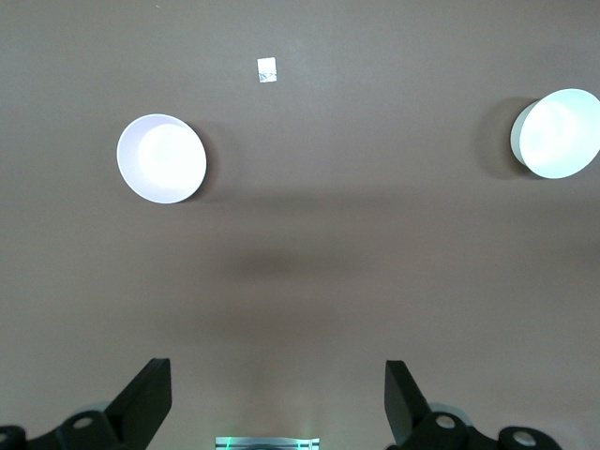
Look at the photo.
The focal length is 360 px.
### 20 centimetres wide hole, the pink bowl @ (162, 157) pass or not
Yes

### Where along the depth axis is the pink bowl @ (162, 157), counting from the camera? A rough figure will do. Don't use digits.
Fifty-two centimetres

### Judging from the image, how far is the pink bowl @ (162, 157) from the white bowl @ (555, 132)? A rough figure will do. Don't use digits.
Fifty-six centimetres

